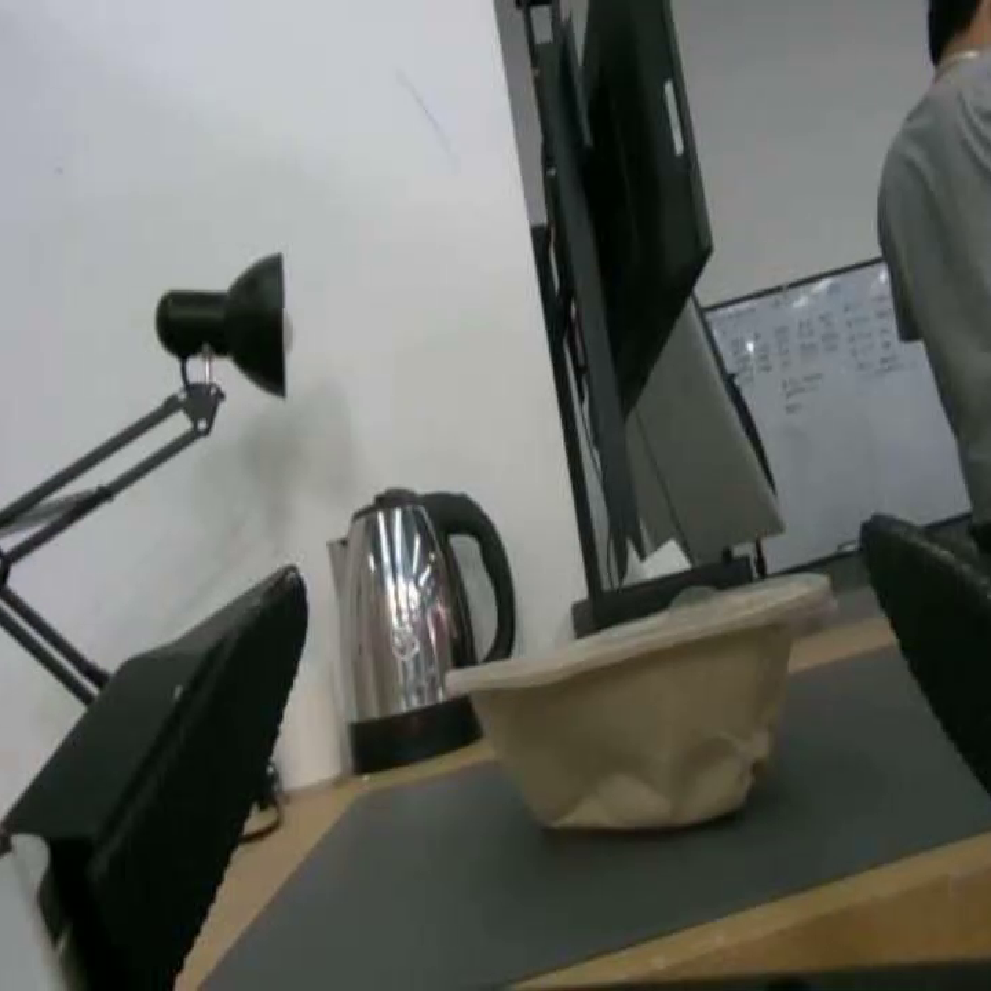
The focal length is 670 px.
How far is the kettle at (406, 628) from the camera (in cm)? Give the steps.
True size ≈ 20.1 cm
Endpoints: (342, 635), (514, 618)
Size in pixels = √((514 − 342)² + (635 − 618)²) = 173 px
Distance from the camera = focal length × true size / size in pixels = 670 × 20.1 / 173 = 77.8 cm
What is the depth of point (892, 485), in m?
2.71
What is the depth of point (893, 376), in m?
2.73
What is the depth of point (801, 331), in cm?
275.8
